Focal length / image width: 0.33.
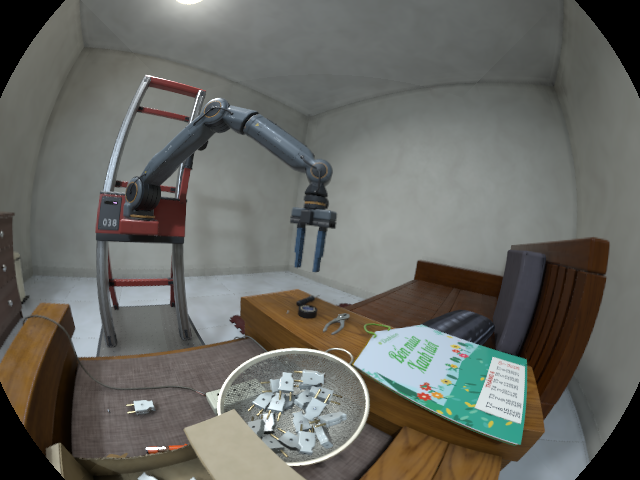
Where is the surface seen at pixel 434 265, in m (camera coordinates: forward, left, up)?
(1.713, -1.040, -0.232)

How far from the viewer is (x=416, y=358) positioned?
34.4 centimetres

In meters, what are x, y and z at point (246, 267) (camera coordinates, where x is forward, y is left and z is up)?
(2.759, 1.009, -0.377)

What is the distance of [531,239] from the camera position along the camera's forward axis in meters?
1.18

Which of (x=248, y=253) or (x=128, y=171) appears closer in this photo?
(x=128, y=171)

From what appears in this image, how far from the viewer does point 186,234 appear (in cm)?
210.7

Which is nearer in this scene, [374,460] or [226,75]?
[374,460]

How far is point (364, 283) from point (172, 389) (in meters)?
2.27

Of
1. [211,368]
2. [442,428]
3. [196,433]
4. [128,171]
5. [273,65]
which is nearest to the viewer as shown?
[196,433]

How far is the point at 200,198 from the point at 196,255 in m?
0.68

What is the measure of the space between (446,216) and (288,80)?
8.060ft

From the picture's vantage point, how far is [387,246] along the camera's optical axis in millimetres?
2208

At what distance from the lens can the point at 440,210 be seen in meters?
1.81

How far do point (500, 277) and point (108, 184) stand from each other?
258.2 cm

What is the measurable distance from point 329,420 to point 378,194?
229.5 centimetres

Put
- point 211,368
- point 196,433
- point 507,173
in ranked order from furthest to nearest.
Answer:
point 507,173 > point 211,368 > point 196,433

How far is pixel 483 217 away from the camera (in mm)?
1516

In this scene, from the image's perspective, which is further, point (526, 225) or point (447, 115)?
point (447, 115)

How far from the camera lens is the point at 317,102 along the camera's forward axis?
8.712 ft

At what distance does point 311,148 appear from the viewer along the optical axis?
10.096 feet

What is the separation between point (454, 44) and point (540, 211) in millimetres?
1676

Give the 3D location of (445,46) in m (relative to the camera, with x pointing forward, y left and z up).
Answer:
(1.091, -1.148, 1.770)

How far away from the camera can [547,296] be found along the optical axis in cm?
38.2
